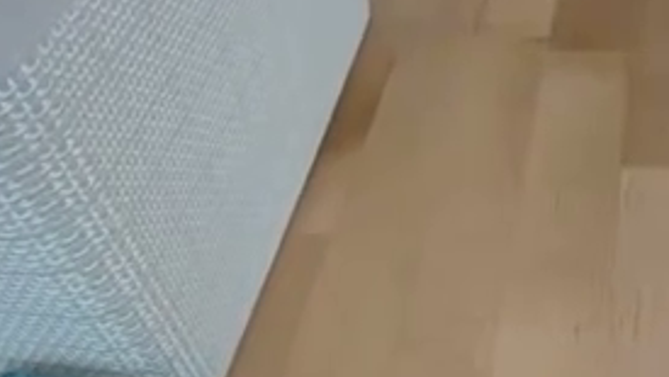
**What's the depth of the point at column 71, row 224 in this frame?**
Approximately 0.253 m.

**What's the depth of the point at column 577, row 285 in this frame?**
Approximately 0.379 m.

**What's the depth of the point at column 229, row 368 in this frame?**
Approximately 0.376 m.

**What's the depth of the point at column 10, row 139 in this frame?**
Approximately 0.224 m.

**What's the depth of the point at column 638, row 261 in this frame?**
Approximately 0.383 m.

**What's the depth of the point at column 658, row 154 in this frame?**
Approximately 0.434 m.

